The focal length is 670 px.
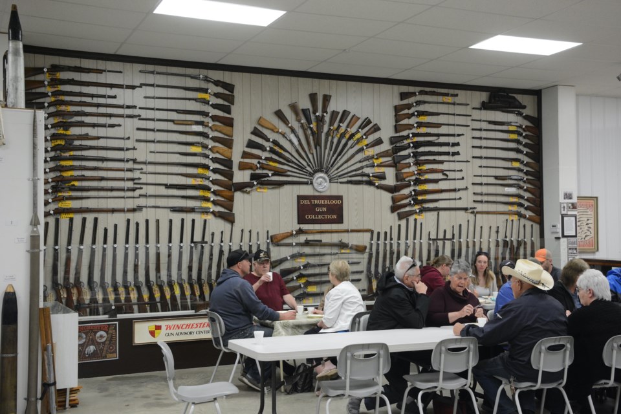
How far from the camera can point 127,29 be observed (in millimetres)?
7137

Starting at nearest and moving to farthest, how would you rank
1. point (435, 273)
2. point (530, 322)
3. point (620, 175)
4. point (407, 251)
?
1. point (530, 322)
2. point (435, 273)
3. point (407, 251)
4. point (620, 175)

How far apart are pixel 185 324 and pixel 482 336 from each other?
4001mm

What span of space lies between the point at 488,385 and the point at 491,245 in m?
5.13

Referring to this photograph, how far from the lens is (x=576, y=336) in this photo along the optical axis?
5098 millimetres

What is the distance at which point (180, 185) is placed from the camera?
835cm

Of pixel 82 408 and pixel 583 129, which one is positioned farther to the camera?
pixel 583 129

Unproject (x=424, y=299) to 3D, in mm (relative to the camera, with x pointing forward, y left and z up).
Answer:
(5625, -958, -779)

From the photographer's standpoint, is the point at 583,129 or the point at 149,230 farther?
the point at 583,129

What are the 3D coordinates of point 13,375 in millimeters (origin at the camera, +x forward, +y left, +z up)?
(5375, 2379, -1351)

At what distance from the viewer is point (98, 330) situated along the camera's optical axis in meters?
7.41

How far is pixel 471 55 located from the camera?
8.46 meters

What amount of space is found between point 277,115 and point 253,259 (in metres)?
2.34

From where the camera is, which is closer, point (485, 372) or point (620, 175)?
point (485, 372)

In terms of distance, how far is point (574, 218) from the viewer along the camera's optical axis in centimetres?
1040

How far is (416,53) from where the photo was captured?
328 inches

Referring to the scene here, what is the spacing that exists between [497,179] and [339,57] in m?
3.49

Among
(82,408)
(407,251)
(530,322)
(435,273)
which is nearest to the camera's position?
(530,322)

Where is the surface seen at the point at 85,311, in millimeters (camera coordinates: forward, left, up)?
(7406, 2484, -1155)

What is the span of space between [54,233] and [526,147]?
7.09 meters

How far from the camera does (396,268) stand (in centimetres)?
542

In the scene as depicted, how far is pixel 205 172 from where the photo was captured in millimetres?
8492

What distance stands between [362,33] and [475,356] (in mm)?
3975
